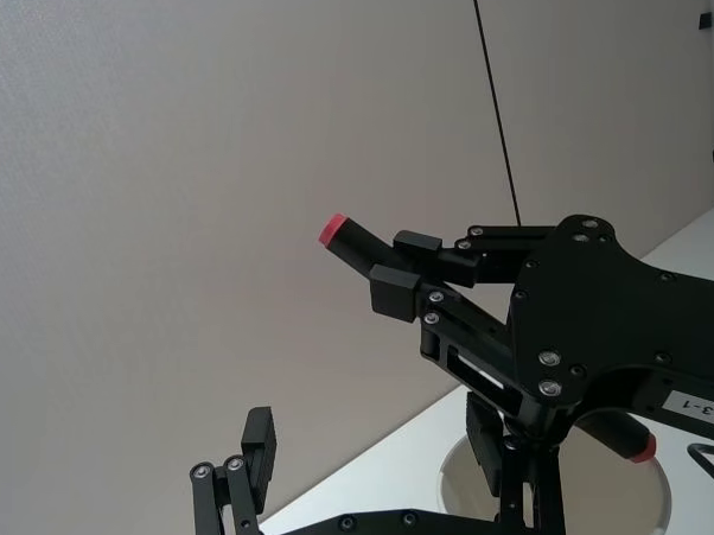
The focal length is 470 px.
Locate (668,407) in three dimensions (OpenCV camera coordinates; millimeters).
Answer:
(86, 39, 130)

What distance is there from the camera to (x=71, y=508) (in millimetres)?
301

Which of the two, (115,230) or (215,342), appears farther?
(215,342)

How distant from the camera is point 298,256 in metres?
0.359

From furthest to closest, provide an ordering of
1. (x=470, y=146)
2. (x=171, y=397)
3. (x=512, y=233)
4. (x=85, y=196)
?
(x=470, y=146) → (x=171, y=397) → (x=85, y=196) → (x=512, y=233)

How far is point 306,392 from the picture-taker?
0.379 m

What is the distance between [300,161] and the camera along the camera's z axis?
34.8 cm

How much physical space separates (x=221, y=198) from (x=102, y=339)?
0.119 meters

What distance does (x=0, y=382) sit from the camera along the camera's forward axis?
0.271 metres

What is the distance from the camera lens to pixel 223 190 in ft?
1.057

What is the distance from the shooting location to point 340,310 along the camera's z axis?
385 mm

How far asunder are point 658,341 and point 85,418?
31.8cm

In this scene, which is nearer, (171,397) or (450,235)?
(171,397)

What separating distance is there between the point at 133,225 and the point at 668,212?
65.0 centimetres

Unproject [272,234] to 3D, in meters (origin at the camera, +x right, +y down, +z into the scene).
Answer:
(-0.063, -0.025, 0.345)

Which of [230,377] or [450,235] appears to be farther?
[450,235]

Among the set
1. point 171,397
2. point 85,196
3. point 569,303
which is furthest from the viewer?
point 171,397

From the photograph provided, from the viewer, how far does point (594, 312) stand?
137 mm

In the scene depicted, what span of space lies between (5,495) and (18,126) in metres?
0.220

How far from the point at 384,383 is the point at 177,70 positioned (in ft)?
0.973

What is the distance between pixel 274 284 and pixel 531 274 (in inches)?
9.17

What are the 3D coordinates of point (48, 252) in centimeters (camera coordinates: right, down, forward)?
(-18.5, -0.9, 27.4)

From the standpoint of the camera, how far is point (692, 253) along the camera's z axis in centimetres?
58.3
